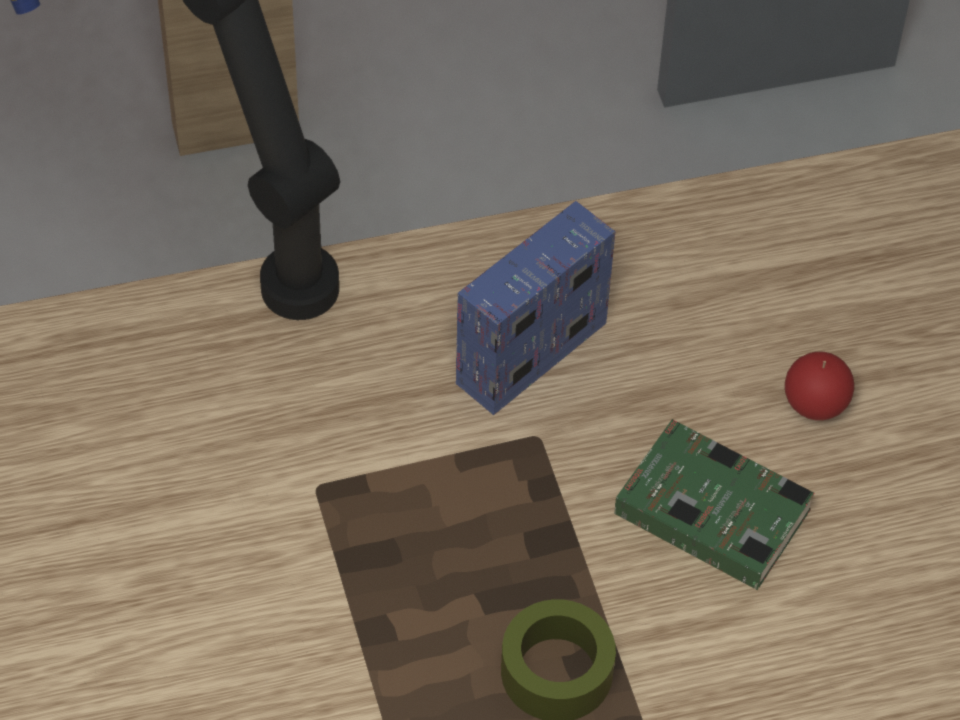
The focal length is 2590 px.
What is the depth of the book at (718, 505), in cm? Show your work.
Physical size ≈ 17.8 cm
Opposite edges: (640, 463), (788, 543)
Size in pixels = √((788 - 640)² + (543 - 463)²) = 168 px
Distance from the camera = focal length · physical size / size in pixels = 2590 · 17.8 / 168 = 274.4 cm
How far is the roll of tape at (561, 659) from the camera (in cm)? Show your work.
Physical size ≈ 11.3 cm
Opposite edges: (501, 659), (614, 659)
Size in pixels = 614 - 501 = 113 px
Distance from the camera = focal length · physical size / size in pixels = 2590 · 11.3 / 113 = 259.0 cm
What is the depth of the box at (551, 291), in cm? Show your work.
Physical size ≈ 22.1 cm
Opposite edges: (456, 370), (614, 241)
Size in pixels = √((614 - 456)² + (370 - 241)²) = 204 px
Distance from the camera = focal length · physical size / size in pixels = 2590 · 22.1 / 204 = 280.6 cm
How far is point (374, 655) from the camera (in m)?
2.635
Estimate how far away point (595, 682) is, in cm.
256.8
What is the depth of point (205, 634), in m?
2.646
